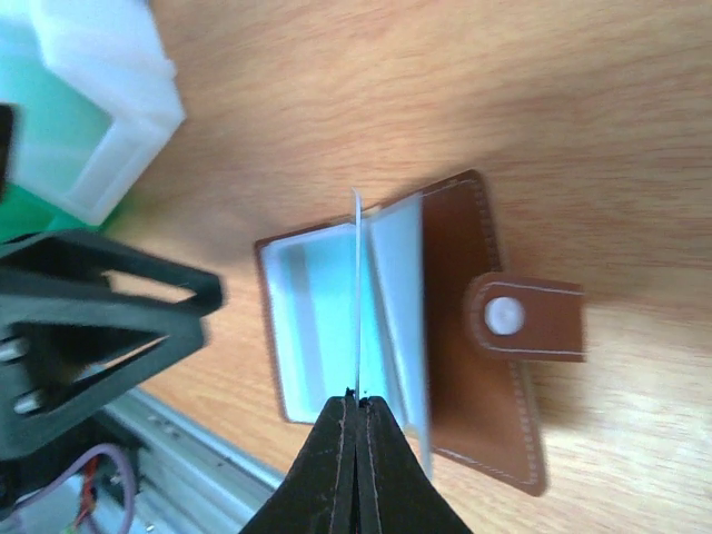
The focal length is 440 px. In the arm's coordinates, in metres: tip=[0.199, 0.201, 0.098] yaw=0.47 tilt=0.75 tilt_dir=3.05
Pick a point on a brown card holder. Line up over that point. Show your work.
Brown card holder: pixel (483, 405)
Spot straight below the gripper: (505, 337)
Offset right in the image ≈ -0.001 m
Offset up in the image ≈ -0.021 m
Image right, in the arm's axes = (cos(yaw), sin(yaw)) = (cos(0.47), sin(0.47)) = (0.892, 0.453)
Image up, in the arm's axes = (-sin(yaw), cos(yaw)) = (-0.453, 0.892)
Move = offset right × image right + offset up × image up = -0.001 × (0.892, 0.453) + (-0.021) × (-0.453, 0.892) = (0.009, -0.019) m
Goal = tip + move = (0.199, 0.201) + (0.009, -0.019) = (0.208, 0.182) m
Distance to move = √(0.009² + (-0.019)²) = 0.021 m
Lined up before moving (within 0.02 m)? 0.021 ≥ 0.02, so no
